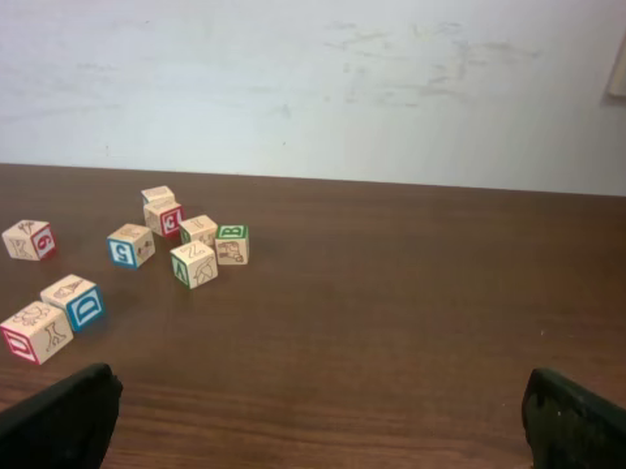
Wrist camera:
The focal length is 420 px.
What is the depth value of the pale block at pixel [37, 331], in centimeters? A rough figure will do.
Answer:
30 centimeters from the camera.
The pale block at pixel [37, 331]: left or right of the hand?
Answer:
It's left for the pale block at pixel [37, 331].
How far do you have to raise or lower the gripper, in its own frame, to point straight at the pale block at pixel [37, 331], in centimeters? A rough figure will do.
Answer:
It's 12 centimeters down.
